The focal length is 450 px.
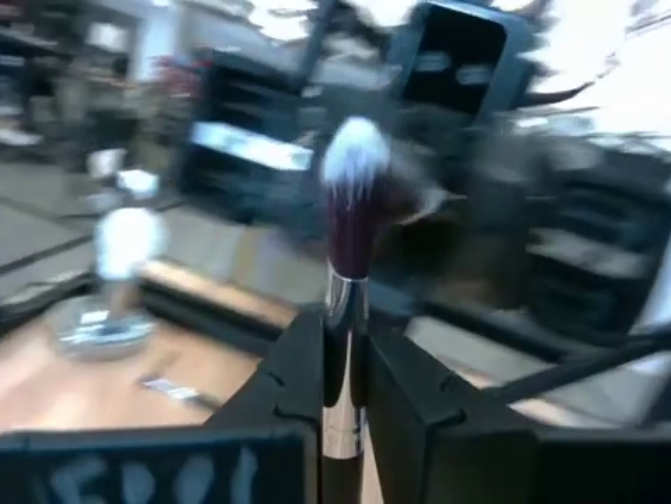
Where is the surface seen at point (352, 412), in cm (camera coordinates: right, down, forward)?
(0.4, 3.4, 9.7)

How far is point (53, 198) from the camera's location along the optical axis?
9.627ft

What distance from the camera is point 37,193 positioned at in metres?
2.908

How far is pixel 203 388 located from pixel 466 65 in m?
0.396

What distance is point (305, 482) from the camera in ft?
0.124

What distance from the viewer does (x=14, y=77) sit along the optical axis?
3.381 m

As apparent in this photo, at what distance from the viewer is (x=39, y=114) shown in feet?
11.723

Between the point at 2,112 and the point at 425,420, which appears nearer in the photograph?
the point at 425,420

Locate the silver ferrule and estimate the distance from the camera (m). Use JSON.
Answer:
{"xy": [341, 315], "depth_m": 0.095}

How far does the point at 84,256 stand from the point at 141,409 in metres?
2.280

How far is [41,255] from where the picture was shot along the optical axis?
220.0 cm

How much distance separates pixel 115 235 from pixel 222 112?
30.6cm

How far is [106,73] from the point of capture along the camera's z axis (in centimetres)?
371.6

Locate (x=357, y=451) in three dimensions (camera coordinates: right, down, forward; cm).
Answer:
(0.5, 4.4, 10.0)

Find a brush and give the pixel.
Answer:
(347, 196)

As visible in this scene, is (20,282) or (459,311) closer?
(459,311)

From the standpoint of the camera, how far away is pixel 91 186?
2.920 meters

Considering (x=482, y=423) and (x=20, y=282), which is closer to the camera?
(x=482, y=423)

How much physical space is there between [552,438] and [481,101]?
0.562 ft
